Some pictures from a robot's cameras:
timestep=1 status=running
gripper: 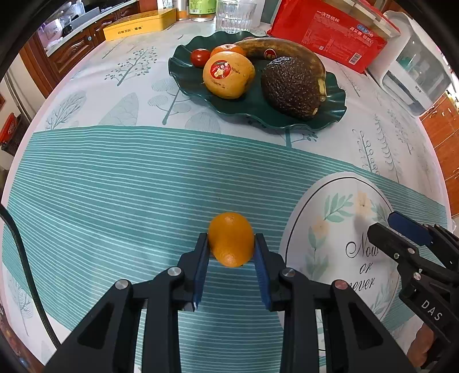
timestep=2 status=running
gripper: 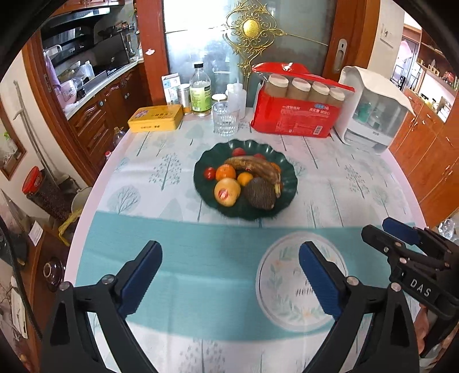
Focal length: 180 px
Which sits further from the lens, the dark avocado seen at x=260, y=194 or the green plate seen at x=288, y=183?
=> That would be the green plate.
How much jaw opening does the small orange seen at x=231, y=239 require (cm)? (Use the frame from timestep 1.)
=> Around 2.9 cm, I'd say.
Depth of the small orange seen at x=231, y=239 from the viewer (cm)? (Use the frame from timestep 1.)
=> It's roughly 10.3 cm from the lens.
